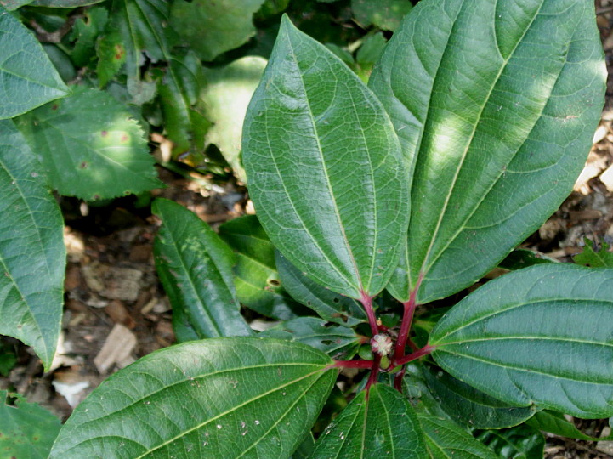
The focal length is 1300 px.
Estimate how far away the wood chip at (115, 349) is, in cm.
58.9
